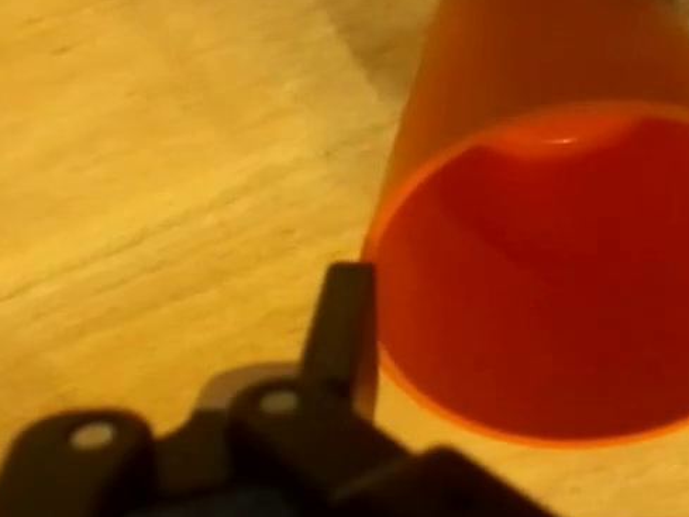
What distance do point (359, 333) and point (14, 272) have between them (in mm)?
176

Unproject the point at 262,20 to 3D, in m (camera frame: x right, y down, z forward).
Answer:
(-0.018, -0.053, 0.231)

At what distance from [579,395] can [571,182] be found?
0.06m

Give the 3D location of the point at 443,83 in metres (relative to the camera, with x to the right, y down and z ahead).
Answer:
(0.017, -0.029, 0.171)

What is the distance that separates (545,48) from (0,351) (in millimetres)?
204

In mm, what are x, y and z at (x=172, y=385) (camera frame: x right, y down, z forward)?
(-49, 36, 312)

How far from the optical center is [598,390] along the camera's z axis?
0.19 meters

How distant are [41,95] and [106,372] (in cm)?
9.3

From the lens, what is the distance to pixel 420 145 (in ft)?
0.52

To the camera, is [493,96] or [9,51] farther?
[9,51]

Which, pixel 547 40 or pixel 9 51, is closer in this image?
pixel 547 40

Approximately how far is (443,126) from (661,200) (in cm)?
7.4

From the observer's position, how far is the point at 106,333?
29.9cm

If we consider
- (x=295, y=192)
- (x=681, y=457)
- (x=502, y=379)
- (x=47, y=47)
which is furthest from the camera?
(x=681, y=457)

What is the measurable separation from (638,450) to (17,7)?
0.21m

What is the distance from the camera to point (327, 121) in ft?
0.81

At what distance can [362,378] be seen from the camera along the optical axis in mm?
136

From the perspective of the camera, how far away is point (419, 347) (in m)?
0.18

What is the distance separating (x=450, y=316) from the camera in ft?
0.63

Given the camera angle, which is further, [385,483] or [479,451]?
[479,451]

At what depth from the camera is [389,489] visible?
9.4 cm

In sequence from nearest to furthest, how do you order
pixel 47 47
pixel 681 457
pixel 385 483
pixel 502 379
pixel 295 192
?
1. pixel 385 483
2. pixel 502 379
3. pixel 47 47
4. pixel 295 192
5. pixel 681 457

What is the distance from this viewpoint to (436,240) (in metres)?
0.20
